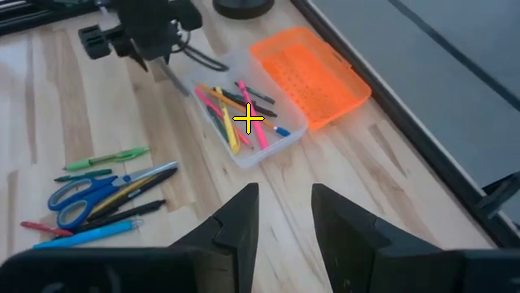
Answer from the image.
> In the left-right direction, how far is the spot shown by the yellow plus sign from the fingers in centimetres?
3.3 cm to the left
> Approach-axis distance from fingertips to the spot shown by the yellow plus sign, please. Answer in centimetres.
35.7 cm
